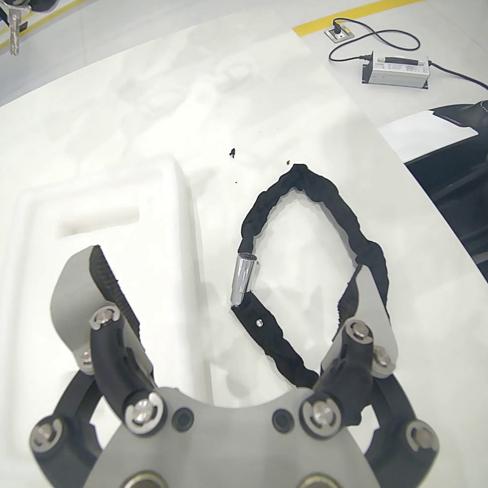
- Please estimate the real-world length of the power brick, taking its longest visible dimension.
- Estimated 10.8 inches.
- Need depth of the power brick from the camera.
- Depth: 36.7 inches.
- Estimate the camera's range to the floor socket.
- About 44.0 inches.
